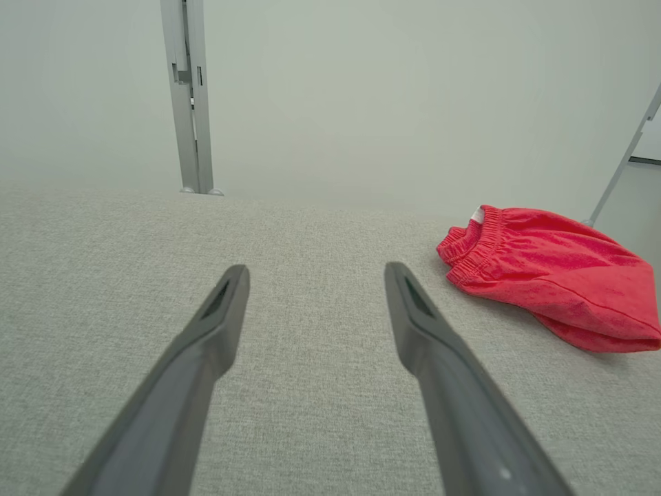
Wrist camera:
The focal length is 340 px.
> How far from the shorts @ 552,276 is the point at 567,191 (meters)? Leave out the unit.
0.709
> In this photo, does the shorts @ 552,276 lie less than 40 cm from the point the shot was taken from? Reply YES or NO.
YES
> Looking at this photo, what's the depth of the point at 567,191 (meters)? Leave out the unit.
0.864
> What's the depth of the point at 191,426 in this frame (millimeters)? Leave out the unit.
64
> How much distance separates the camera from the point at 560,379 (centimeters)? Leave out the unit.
26.0
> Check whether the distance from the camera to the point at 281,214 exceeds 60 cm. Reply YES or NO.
NO
